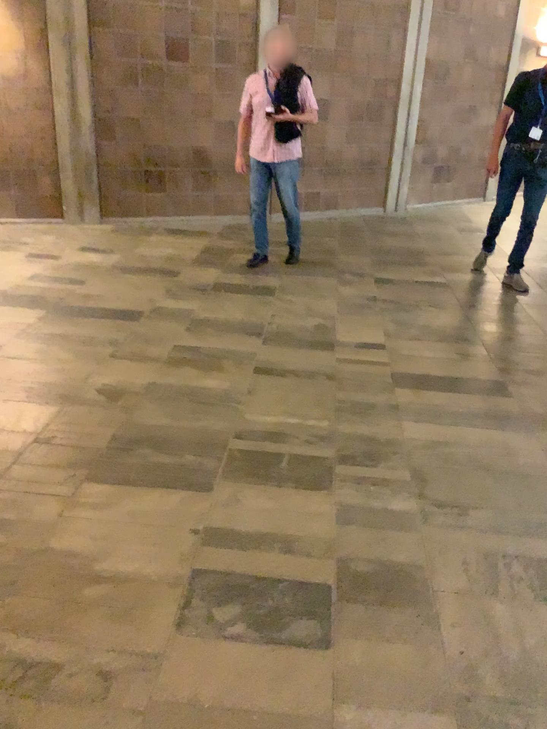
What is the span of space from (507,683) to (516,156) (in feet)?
13.6

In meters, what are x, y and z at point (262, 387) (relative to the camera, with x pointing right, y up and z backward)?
(-0.05, -0.16, -3.12)

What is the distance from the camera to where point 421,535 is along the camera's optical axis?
212 centimetres

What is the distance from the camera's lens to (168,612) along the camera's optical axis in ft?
5.76

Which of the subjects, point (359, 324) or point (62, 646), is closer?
point (62, 646)

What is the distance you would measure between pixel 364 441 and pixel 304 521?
63 centimetres

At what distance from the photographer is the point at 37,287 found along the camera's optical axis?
4.41 m

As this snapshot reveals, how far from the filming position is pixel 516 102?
4.63m

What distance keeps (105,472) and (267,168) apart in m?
3.34

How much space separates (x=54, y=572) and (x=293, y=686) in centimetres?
82

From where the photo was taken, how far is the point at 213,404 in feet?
9.62

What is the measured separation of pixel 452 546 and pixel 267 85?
3.89m

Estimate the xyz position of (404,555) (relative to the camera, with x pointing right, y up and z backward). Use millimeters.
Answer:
(441, -663, -2023)

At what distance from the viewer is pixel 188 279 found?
4.75 metres

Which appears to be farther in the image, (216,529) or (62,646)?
(216,529)

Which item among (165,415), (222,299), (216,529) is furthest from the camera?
(222,299)

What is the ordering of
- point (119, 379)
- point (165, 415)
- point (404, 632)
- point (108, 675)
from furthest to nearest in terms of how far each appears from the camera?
1. point (119, 379)
2. point (165, 415)
3. point (404, 632)
4. point (108, 675)

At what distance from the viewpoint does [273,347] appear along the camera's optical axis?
11.9 ft

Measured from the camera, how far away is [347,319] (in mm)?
4102

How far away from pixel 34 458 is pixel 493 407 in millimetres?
2145

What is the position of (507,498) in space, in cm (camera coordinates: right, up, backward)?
(90, -54, -232)

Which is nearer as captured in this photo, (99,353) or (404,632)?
(404,632)

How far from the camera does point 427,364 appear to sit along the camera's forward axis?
11.4 ft
